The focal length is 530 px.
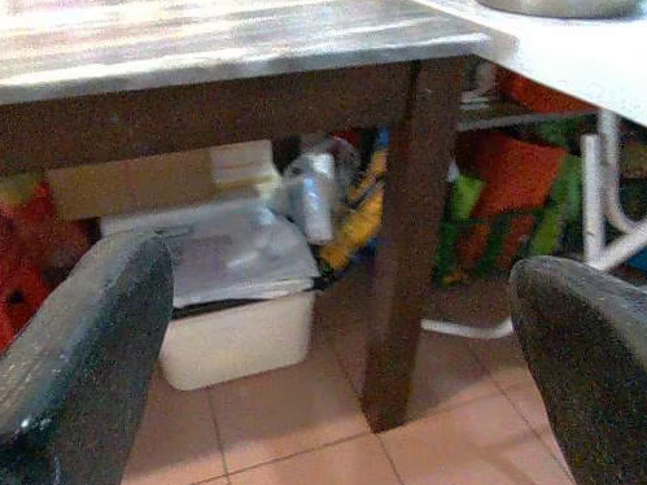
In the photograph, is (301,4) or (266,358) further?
(266,358)

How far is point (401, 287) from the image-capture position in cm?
75.4

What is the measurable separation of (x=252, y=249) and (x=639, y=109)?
2.174 ft

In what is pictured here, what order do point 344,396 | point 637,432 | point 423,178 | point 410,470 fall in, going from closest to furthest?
point 637,432 → point 423,178 → point 410,470 → point 344,396

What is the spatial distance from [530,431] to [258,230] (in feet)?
2.056

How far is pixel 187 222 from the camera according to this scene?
1024mm

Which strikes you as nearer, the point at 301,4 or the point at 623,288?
the point at 623,288

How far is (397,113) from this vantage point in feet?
1.903

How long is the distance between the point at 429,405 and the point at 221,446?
15.62 inches

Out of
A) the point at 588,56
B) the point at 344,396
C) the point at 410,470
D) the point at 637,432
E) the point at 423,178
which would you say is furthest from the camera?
the point at 344,396

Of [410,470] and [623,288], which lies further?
[410,470]

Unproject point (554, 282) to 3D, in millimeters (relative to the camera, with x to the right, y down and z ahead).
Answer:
(38, 7, 89)

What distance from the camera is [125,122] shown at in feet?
1.554

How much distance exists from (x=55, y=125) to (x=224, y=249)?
52.5cm

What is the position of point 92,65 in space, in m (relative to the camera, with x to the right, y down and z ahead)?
(-0.198, -0.152, 0.440)

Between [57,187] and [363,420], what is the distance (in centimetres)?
70.5

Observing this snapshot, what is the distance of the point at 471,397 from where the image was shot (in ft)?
3.384

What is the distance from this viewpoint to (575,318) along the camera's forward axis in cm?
8.2

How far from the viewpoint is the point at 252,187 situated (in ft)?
3.603

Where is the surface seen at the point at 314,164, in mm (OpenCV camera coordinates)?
(-20, -166, 1106)

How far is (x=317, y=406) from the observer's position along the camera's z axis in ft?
3.302

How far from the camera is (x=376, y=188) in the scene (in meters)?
0.958

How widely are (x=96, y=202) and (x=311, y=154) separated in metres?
0.444
